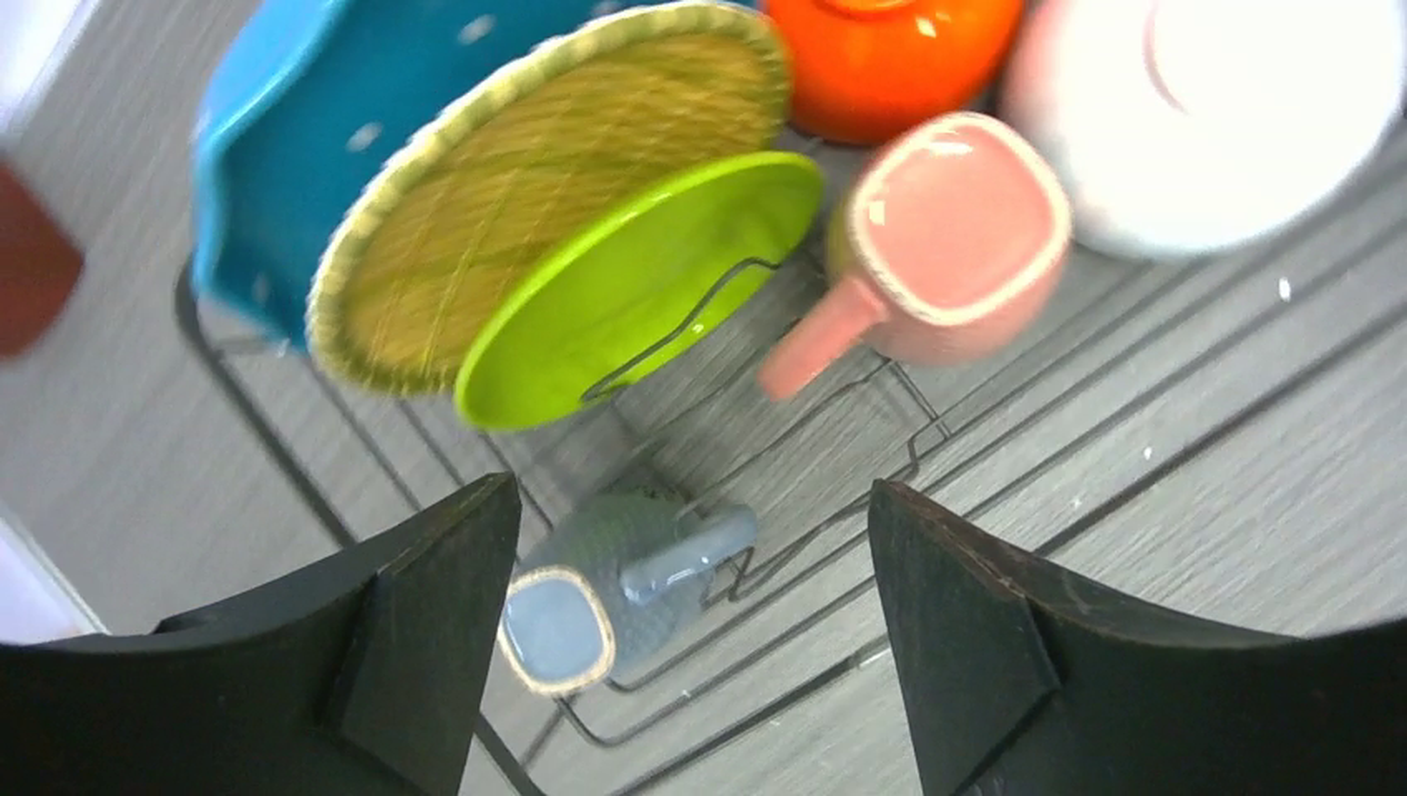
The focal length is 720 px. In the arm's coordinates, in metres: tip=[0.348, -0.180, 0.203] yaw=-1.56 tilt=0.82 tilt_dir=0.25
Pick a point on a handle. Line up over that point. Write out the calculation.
Handle: at (725, 534)
Going straight down, the gripper lands at: (794, 409)
Error right in the image ~ -0.016 m
Error up in the image ~ -0.041 m
Image right, in the arm's axes = (cos(yaw), sin(yaw)) = (cos(-1.56), sin(-1.56)) = (0.011, -1.000)
Image up, in the arm's axes = (-sin(yaw), cos(yaw)) = (1.000, 0.011)
Move = error right * image right + error up * image up = -0.016 * (0.011, -1.000) + (-0.041) * (1.000, 0.011) = (-0.041, 0.016) m
New position = tip + move = (0.348, -0.180) + (-0.041, 0.016) = (0.307, -0.164) m
Length of the move = sqrt((-0.041)**2 + 0.016**2) = 0.044 m
Lined up before moving (within 0.02 m)? 0.044 >= 0.02, so no
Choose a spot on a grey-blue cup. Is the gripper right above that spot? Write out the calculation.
Grey-blue cup: at (613, 581)
Going straight down, the gripper lands at: (794, 409)
Error right in the image ~ -0.049 m
Error up in the image ~ -0.050 m
Image right, in the arm's axes = (cos(yaw), sin(yaw)) = (cos(-1.56), sin(-1.56)) = (0.011, -1.000)
Image up, in the arm's axes = (-sin(yaw), cos(yaw)) = (1.000, 0.011)
Move = error right * image right + error up * image up = -0.049 * (0.011, -1.000) + (-0.050) * (1.000, 0.011) = (-0.051, 0.048) m
New position = tip + move = (0.348, -0.180) + (-0.051, 0.048) = (0.297, -0.132) m
Length of the move = sqrt((-0.051)**2 + 0.048**2) = 0.070 m
Lined up (within 0.02 m)? 0.070 >= 0.02, so no
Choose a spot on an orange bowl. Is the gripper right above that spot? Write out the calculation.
Orange bowl: at (896, 58)
Going straight down, the gripper lands at: (794, 409)
Error right in the image ~ 0.042 m
Error up in the image ~ 0.126 m
Image right, in the arm's axes = (cos(yaw), sin(yaw)) = (cos(-1.56), sin(-1.56)) = (0.011, -1.000)
Image up, in the arm's axes = (-sin(yaw), cos(yaw)) = (1.000, 0.011)
Move = error right * image right + error up * image up = 0.042 * (0.011, -1.000) + 0.126 * (1.000, 0.011) = (0.126, -0.041) m
New position = tip + move = (0.348, -0.180) + (0.126, -0.041) = (0.474, -0.221) m
Length of the move = sqrt(0.126**2 + (-0.041)**2) = 0.133 m
Lined up (within 0.02 m)? 0.133 >= 0.02, so no
